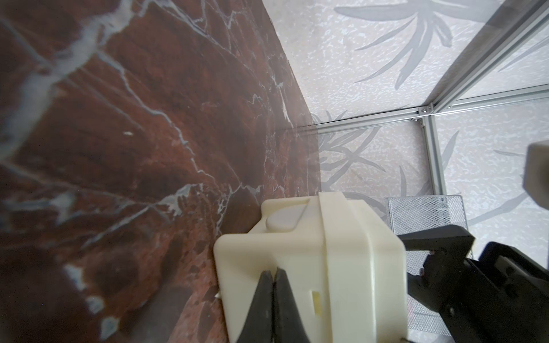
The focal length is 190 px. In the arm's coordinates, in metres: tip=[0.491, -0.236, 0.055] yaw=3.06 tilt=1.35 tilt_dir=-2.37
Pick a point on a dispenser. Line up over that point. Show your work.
Dispenser: pixel (309, 260)
Going straight down, the gripper lands at: (273, 279)
Gap right in the picture: about 0.001 m
Gap up in the picture: about 0.008 m
Picture right, in the arm's axes = (cos(yaw), sin(yaw)) = (cos(3.06), sin(3.06)) = (-0.997, 0.082)
Picture up, in the arm's axes = (-sin(yaw), cos(yaw)) = (-0.082, -0.997)
Move = gap right * picture right + gap up * picture up = 0.001 * (-0.997, 0.082) + 0.008 * (-0.082, -0.997) = (-0.002, -0.008) m
Goal = tip + move = (0.491, -0.236) + (-0.002, -0.008) = (0.489, -0.244) m
Length of the move = sqrt((-0.002)^2 + (-0.008)^2) = 0.008 m
Lined up already (within 0.02 m)? 0.008 < 0.02, so yes
